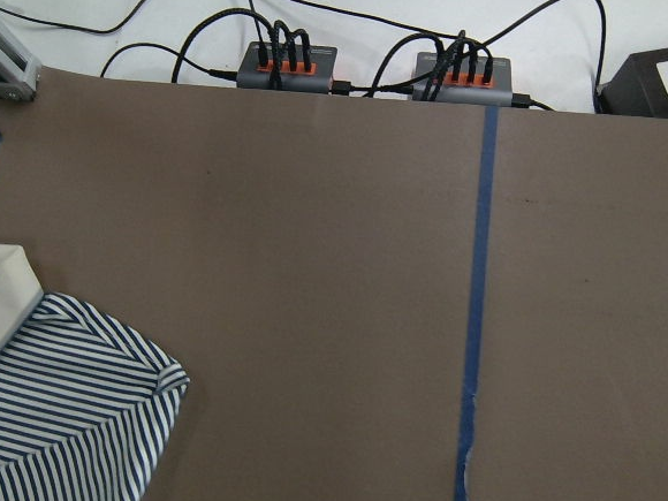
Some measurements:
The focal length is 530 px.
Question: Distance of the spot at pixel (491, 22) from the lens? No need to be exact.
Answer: 22 inches

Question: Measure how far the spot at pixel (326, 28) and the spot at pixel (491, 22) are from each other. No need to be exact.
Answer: 7 inches

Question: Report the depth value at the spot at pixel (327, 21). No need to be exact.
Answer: 23 inches

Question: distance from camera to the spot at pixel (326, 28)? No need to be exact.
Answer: 23 inches

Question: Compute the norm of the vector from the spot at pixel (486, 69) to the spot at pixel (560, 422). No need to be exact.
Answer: 13 inches

